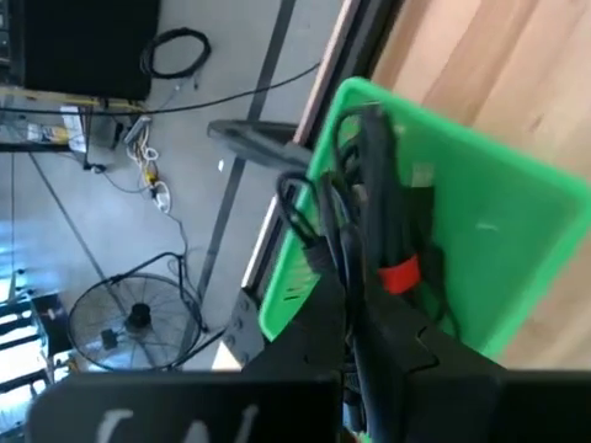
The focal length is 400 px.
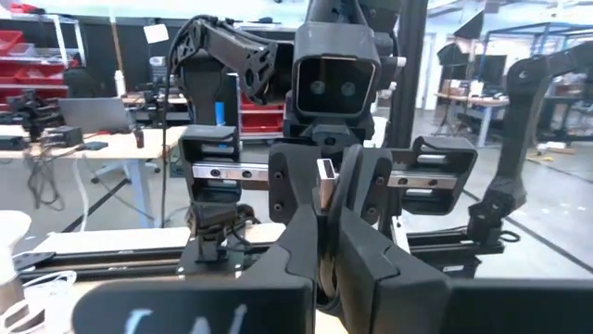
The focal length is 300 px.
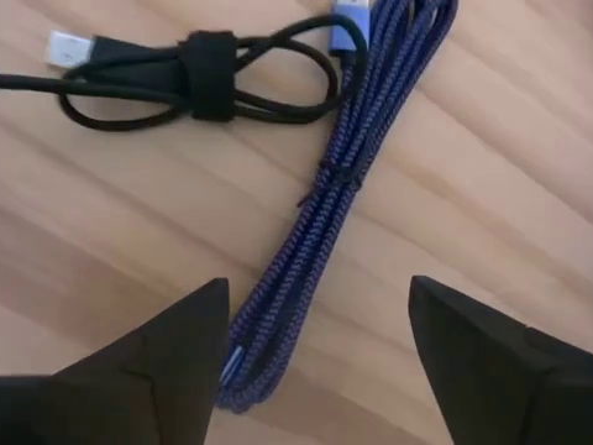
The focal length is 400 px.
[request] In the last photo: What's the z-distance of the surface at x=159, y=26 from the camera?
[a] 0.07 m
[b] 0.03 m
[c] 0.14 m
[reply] c
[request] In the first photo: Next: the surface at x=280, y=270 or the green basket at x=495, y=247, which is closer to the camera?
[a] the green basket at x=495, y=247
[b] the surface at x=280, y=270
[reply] a
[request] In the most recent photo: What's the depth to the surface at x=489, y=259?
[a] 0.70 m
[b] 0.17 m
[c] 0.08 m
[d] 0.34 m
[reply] b
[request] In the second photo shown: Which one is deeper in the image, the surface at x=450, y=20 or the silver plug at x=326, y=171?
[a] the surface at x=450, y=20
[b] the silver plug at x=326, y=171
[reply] a
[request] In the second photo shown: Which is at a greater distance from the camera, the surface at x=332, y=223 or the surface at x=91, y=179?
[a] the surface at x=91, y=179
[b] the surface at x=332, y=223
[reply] a
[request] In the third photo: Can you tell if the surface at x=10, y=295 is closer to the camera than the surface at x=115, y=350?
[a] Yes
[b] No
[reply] b
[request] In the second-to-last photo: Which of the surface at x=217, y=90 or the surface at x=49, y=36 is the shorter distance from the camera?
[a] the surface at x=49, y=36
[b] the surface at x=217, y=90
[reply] b
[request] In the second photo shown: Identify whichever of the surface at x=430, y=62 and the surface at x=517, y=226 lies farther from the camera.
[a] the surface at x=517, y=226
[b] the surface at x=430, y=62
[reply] b
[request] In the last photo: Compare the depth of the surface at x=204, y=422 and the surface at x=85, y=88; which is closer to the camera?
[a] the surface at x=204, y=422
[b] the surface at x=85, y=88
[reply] a
